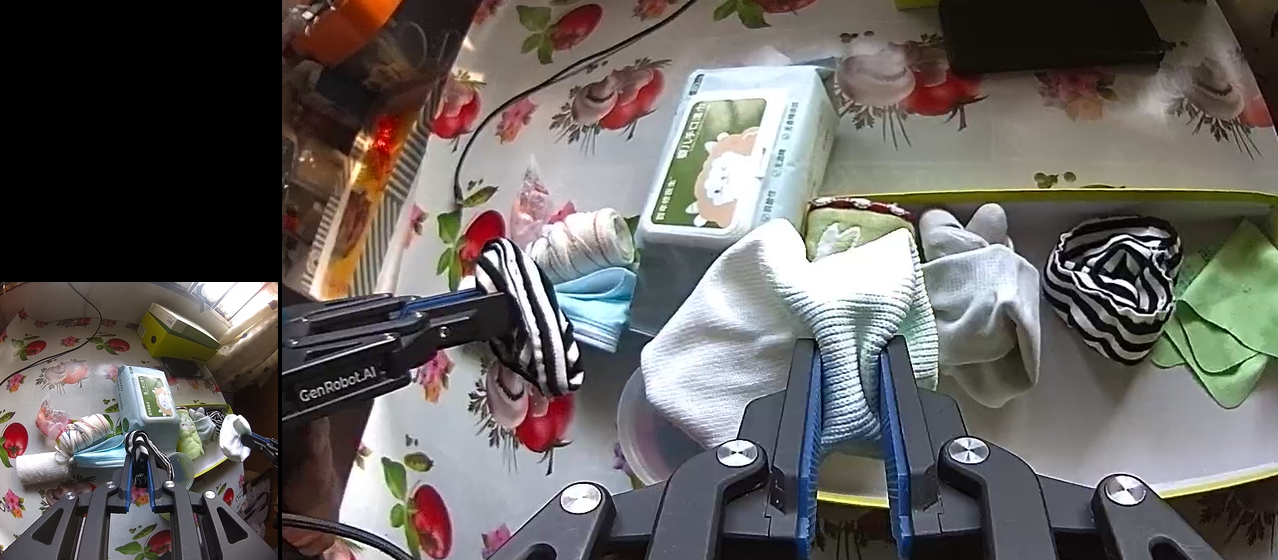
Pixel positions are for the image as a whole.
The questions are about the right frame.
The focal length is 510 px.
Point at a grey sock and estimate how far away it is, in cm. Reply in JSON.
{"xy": [982, 313], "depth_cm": 21.1}
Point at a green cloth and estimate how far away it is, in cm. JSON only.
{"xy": [1242, 313], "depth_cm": 21.8}
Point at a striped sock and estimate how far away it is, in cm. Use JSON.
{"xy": [1109, 287], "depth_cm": 21.8}
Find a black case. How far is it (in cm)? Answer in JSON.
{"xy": [1052, 32], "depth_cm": 32.4}
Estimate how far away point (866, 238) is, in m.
0.25
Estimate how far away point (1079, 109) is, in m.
0.30
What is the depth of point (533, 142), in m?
0.40
